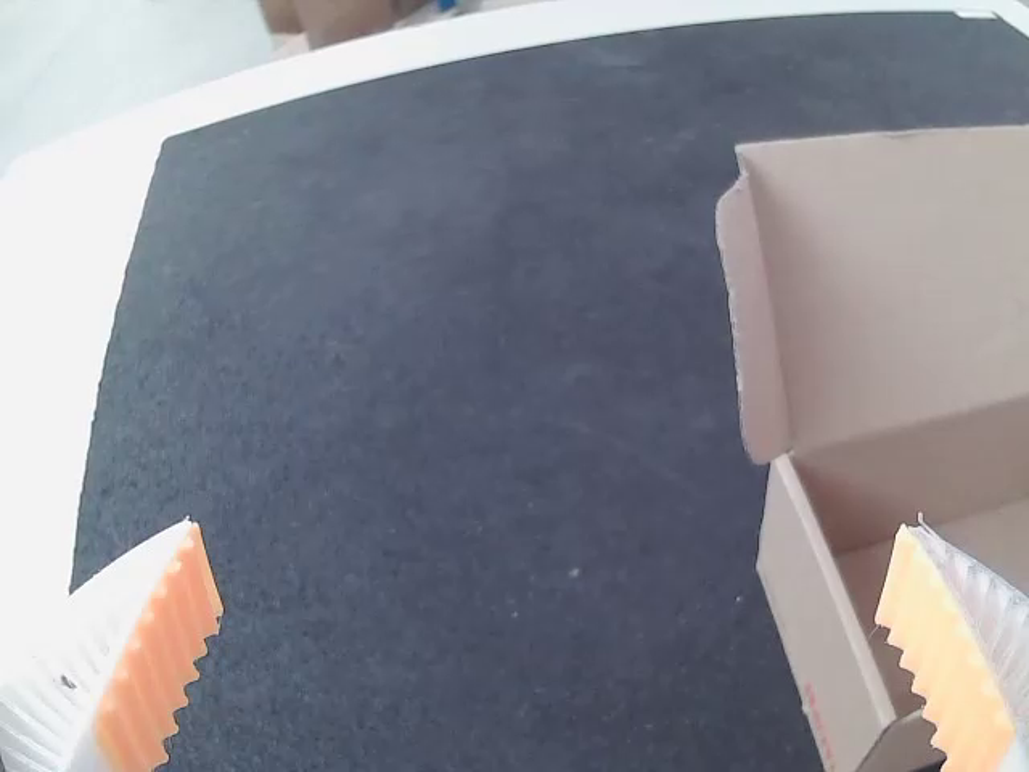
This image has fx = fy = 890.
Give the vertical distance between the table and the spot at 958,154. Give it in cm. About 17.1 centimeters
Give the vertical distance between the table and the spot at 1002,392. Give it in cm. About 9.7 centimeters
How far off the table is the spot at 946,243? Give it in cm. About 14.3 centimeters
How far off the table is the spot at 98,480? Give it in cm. About 0.0 centimeters
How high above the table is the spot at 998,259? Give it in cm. About 13.7 centimeters
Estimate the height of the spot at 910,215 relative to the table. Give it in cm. About 15.3 centimeters
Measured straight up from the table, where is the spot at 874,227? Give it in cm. About 15.1 centimeters
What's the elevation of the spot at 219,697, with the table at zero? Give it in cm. About 0.0 centimeters
